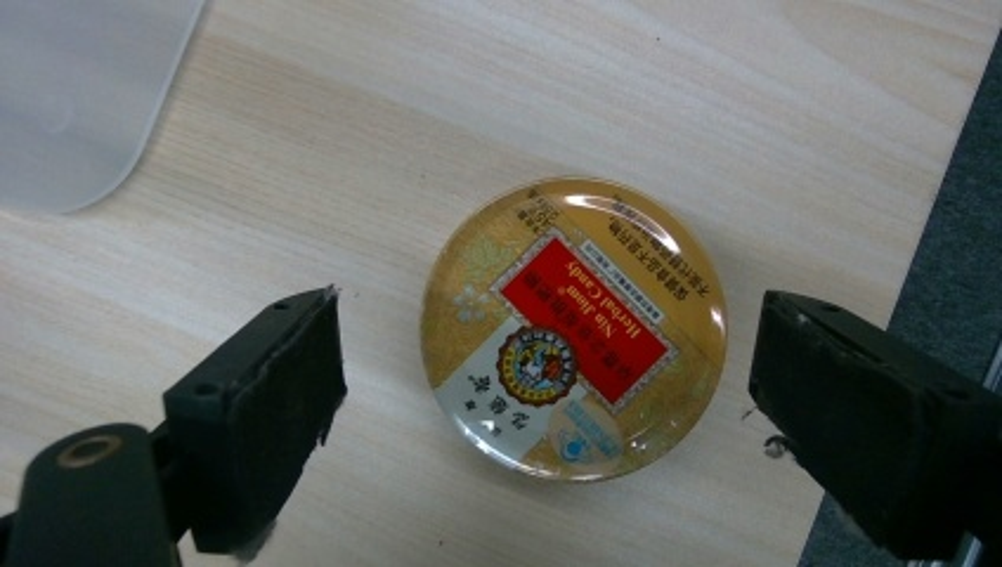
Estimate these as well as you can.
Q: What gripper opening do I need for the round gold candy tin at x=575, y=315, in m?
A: Roughly 0.069m.
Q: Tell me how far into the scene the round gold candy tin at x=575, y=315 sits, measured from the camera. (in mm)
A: Roughly 117mm.
